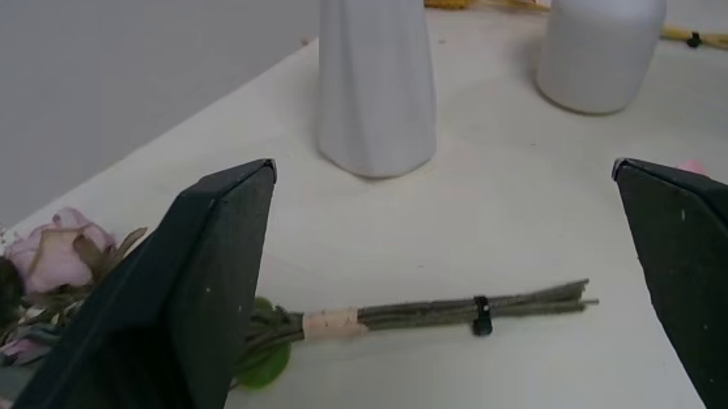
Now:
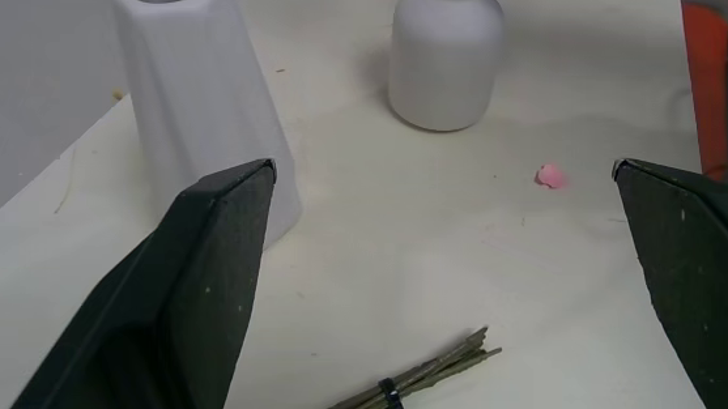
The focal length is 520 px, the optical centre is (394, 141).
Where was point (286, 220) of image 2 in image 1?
[421, 154]
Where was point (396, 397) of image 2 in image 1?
[487, 313]
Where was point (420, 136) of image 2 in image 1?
[560, 114]
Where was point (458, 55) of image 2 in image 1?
[610, 34]
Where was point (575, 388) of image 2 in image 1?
[670, 360]
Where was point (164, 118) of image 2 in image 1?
[341, 32]
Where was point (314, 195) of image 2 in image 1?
[450, 143]
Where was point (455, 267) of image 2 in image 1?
[569, 227]
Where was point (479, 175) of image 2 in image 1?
[612, 157]
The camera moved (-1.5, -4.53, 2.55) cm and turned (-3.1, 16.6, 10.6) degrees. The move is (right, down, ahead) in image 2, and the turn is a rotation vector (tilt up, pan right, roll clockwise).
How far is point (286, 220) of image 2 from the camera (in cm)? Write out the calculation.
In image 1: (421, 154)
Lens distortion: small
With the camera's turn undone = (421, 154) rotated by (3.1, -16.6, -10.6) degrees = (268, 135)
Shift in y = 135 − 220 = -85 px
Pixels from centre = 135 − 141 = -6 px
Depth = (focal length × move down − pixels from centre × move ahead) / shift = (520 × (-4.53) − (-6) × 2.55) / (-85) = (-2355.6 − (-15.3)) / (-85) = -2340.3 / (-85) = 27.5 cm
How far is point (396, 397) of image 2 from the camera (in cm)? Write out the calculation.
In image 1: (487, 313)
Lens distortion: small
With the camera's turn undone = (487, 313) rotated by (3.1, -16.6, -10.6) degrees = (362, 274)
Shift in y = 274 − 397 = -123 px
Pixels from centre = 274 − 141 = 133 px
Depth = (focal length × move down − pixels from centre × move ahead) / shift = (520 × (-4.53) − 133 × 2.55) / (-123) = (-2355.6 − 339.15) / (-123) = -2694.75 / (-123) = 21.9 cm
